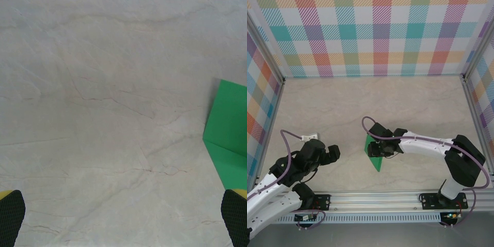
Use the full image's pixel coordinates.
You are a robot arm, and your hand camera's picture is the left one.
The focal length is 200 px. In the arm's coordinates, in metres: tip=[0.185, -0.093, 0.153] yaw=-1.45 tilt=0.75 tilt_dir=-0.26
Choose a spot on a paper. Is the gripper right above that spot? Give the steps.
Paper: at (241, 134)
Spot straight below the gripper: (79, 184)
Error right in the image ≈ 0.239 m
Error up in the image ≈ 0.067 m
Image right, in the arm's axes = (cos(yaw), sin(yaw)) = (cos(-1.45), sin(-1.45)) = (0.121, -0.993)
Image up, in the arm's axes = (-sin(yaw), cos(yaw)) = (0.993, 0.121)
Move = error right × image right + error up × image up = 0.239 × (0.121, -0.993) + 0.067 × (0.993, 0.121) = (0.095, -0.229) m
Target = tip + move = (0.185, -0.093) + (0.095, -0.229) = (0.280, -0.322) m
Length of the move = √(0.095² + (-0.229)²) = 0.248 m
Lined up (within 0.02 m)? 0.248 ≥ 0.02, so no
